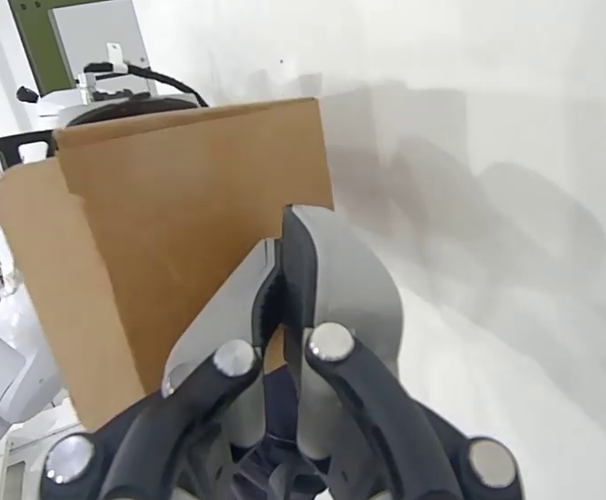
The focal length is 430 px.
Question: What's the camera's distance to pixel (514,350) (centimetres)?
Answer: 13cm

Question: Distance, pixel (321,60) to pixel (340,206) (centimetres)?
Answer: 7cm

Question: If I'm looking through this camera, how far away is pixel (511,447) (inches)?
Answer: 6in

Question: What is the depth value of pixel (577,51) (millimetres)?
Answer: 85mm

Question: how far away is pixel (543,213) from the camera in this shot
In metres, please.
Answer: 0.11m

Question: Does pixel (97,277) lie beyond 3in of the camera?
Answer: yep

